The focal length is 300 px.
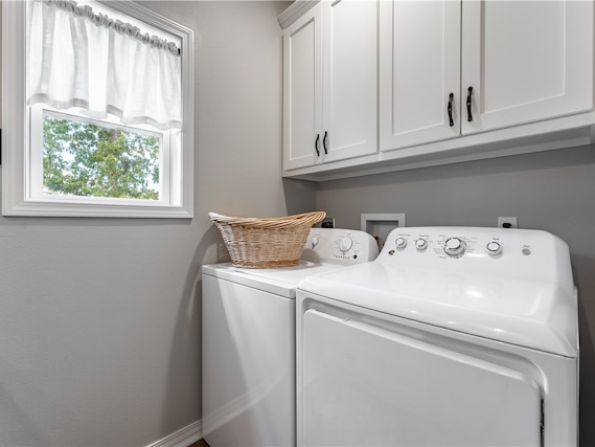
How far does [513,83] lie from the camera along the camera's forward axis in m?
1.09

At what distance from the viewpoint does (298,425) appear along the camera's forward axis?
106 centimetres

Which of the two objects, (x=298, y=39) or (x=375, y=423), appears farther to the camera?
(x=298, y=39)

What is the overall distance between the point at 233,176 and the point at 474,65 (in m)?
1.26

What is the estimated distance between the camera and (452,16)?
1.21 metres

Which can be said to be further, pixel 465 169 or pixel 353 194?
pixel 353 194

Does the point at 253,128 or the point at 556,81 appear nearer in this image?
the point at 556,81

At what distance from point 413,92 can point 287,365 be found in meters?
1.26

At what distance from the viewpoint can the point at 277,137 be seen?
78.2 inches

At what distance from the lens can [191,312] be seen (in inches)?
62.9

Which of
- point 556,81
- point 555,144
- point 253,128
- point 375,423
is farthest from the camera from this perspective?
point 253,128

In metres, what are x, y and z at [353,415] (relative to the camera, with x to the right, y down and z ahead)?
(0.16, 0.55, 0.87)

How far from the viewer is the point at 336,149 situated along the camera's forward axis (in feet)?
5.47

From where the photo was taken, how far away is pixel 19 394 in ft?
3.76

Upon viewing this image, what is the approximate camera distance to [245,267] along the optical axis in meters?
1.47

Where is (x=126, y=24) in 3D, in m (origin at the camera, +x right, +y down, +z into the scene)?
(-0.80, -0.93, 1.39)

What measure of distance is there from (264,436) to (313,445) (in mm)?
294

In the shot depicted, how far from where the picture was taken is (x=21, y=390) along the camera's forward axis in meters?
1.15

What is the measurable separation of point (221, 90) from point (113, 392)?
1624 millimetres

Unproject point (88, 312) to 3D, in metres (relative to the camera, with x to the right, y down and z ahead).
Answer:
(-0.91, 0.39, 1.29)

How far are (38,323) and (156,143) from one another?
0.96m

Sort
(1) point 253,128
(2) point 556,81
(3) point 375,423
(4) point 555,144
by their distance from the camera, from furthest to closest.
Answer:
1. (1) point 253,128
2. (4) point 555,144
3. (2) point 556,81
4. (3) point 375,423

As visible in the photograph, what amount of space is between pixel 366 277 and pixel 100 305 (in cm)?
116
